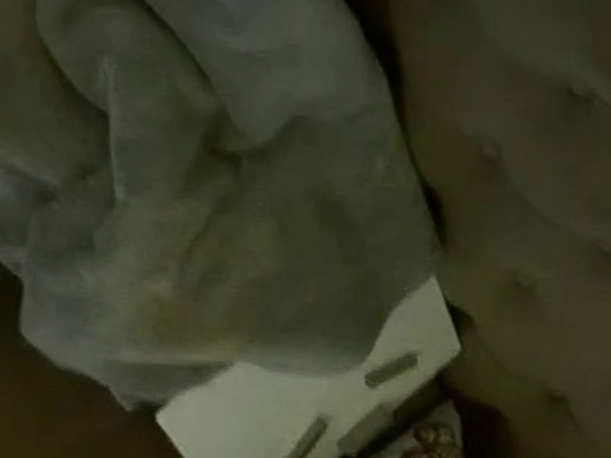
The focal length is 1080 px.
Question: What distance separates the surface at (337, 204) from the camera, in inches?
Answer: 38.2 in

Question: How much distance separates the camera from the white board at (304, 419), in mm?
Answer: 1100 mm

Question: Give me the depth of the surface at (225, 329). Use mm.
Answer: 892 mm

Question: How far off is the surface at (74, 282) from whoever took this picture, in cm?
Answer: 82.3 cm

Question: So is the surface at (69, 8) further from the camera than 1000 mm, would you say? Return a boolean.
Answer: false

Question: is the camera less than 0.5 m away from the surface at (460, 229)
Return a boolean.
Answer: false

